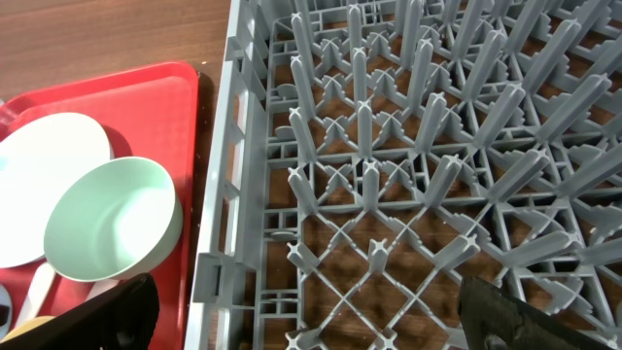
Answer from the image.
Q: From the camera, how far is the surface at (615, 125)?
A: Estimated at 266 millimeters.
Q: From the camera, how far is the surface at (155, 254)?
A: Estimated at 263 millimeters.
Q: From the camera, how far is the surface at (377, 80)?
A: Estimated at 330 millimeters.
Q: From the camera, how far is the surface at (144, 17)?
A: Estimated at 479 millimeters.
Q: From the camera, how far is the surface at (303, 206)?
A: Estimated at 267 millimeters.
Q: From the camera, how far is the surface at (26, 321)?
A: Estimated at 294 millimeters.
